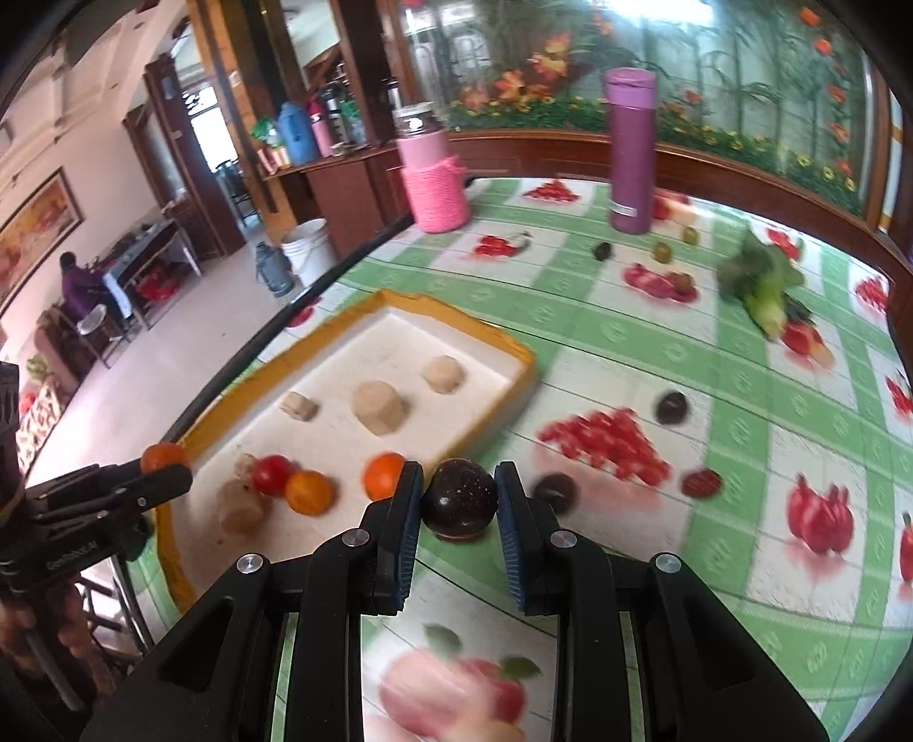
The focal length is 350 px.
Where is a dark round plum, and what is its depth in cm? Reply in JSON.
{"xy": [461, 495], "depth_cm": 10.2}
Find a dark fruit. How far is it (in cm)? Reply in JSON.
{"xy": [556, 488], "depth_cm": 18.7}
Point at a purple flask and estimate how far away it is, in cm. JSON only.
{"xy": [632, 132], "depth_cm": 28.8}
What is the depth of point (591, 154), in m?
0.914
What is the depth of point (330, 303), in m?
0.393
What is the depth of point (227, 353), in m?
1.742
